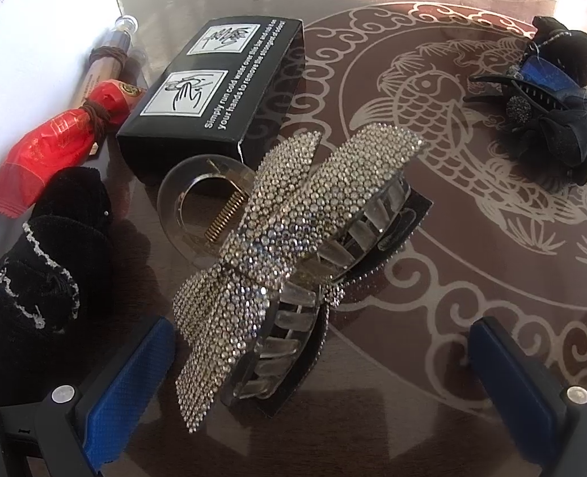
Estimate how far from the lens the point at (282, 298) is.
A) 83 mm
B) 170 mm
A
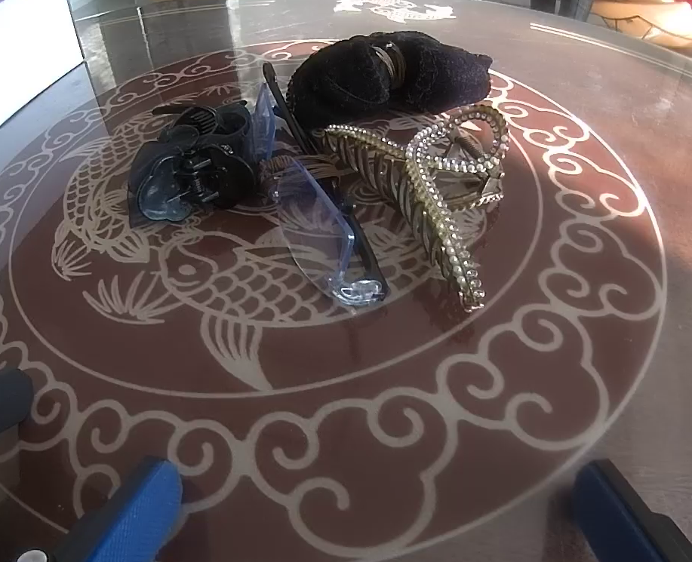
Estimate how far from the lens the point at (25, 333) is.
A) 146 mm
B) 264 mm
A
